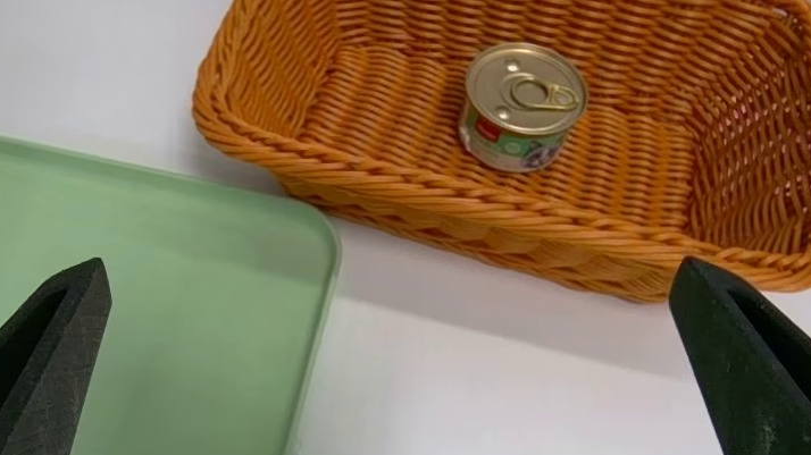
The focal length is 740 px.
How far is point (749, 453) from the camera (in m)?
0.095
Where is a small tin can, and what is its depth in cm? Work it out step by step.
Position in the image: (527, 97)
Opposite edges: (510, 172), (535, 46)
Size in pixels = √((535 - 510)² + (172 - 46)²) = 128 px
Physical size ≈ 7.5 cm
Depth = focal length × physical size / size in pixels = 740 × 7.5 / 128 = 43.4 cm
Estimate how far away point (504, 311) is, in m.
0.390
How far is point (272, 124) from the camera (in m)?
0.398
